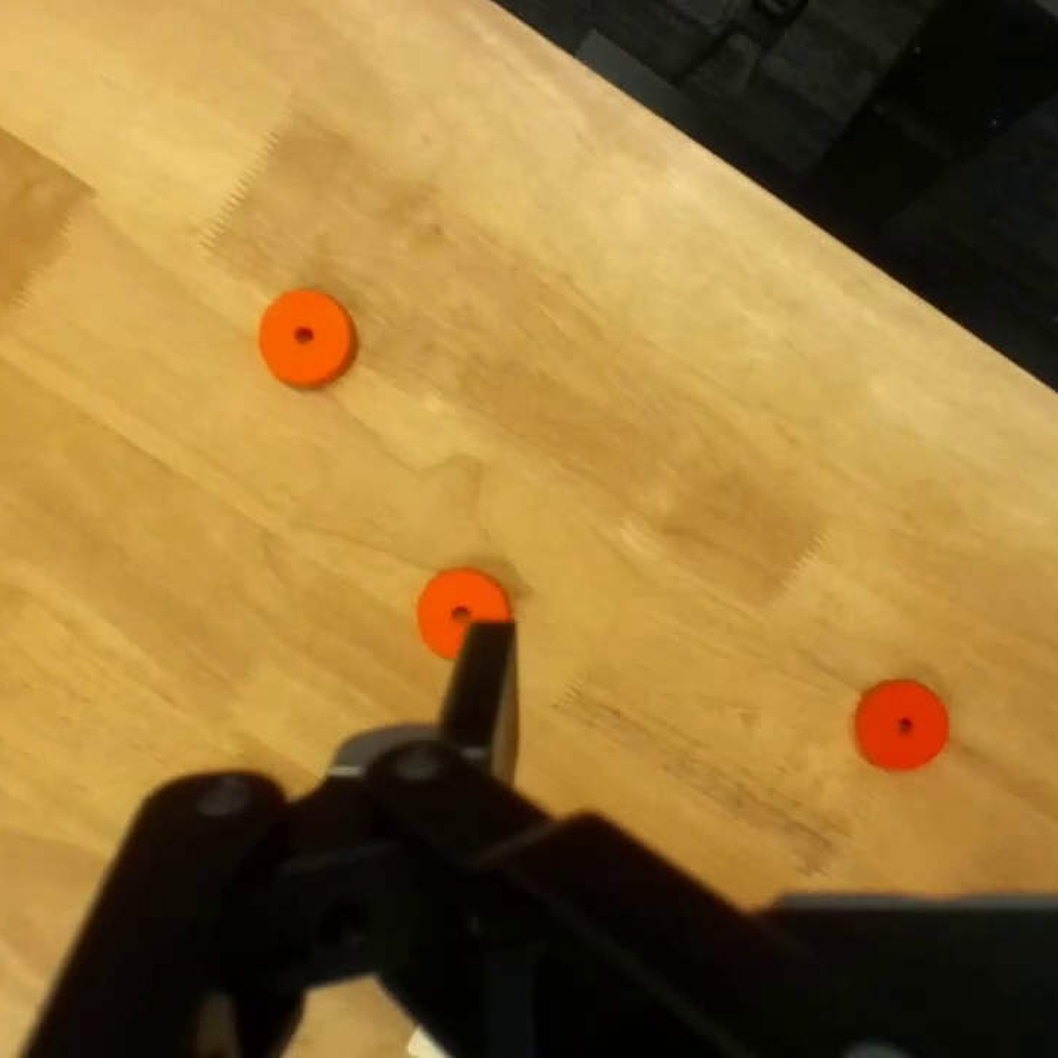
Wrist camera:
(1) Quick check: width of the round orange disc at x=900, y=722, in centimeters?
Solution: 3.8 cm or so.
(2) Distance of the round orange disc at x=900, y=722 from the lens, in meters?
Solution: Its depth is about 0.447 m.
